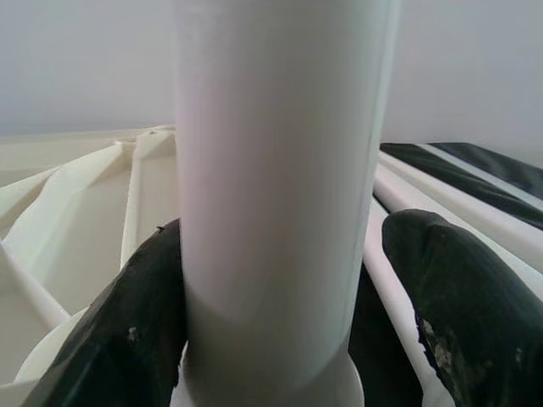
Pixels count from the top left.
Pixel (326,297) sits 3 inches from the camera.
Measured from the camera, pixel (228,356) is 3 inches away.
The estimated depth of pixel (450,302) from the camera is 3 inches.
